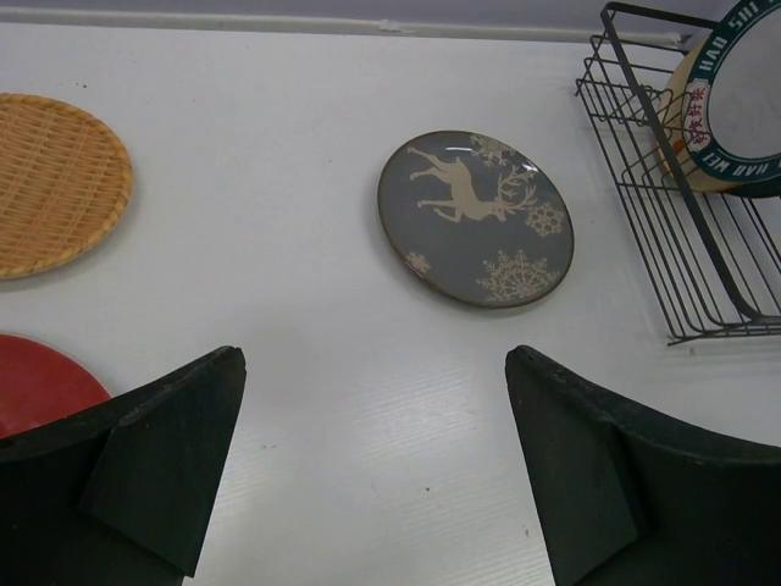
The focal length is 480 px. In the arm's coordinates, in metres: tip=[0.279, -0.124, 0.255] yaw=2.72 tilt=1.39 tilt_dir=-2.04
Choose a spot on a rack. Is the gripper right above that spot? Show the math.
Rack: pixel (709, 249)
Spot straight below the gripper: (309, 471)
Offset right in the picture ~ 0.336 m
Offset up in the picture ~ 0.188 m
Picture right, in the arm's axes = (cos(yaw), sin(yaw)) = (cos(2.72), sin(2.72)) = (-0.912, 0.409)
Picture up, in the arm's axes = (-sin(yaw), cos(yaw)) = (-0.409, -0.912)
Move = offset right * picture right + offset up * picture up = 0.336 * (-0.912, 0.409) + 0.188 * (-0.409, -0.912) = (-0.383, -0.034) m
New position = tip + move = (0.279, -0.124) + (-0.383, -0.034) = (-0.104, -0.158) m
Length of the move = sqrt((-0.383)**2 + (-0.034)**2) = 0.385 m
Lined up (within 0.02 m)? 0.385 >= 0.02, so no
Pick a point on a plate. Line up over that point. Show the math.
Plate: pixel (472, 216)
Spot straight below the gripper: (309, 471)
Offset right in the picture ~ 0.146 m
Offset up in the picture ~ 0.254 m
Picture right, in the arm's axes = (cos(yaw), sin(yaw)) = (cos(2.72), sin(2.72)) = (-0.912, 0.409)
Picture up, in the arm's axes = (-sin(yaw), cos(yaw)) = (-0.409, -0.912)
Move = offset right * picture right + offset up * picture up = 0.146 * (-0.912, 0.409) + 0.254 * (-0.409, -0.912) = (-0.237, -0.172) m
New position = tip + move = (0.279, -0.124) + (-0.237, -0.172) = (0.042, -0.296) m
Length of the move = sqrt((-0.237)**2 + (-0.172)**2) = 0.293 m
Lined up already (within 0.02 m)? 0.293 >= 0.02, so no
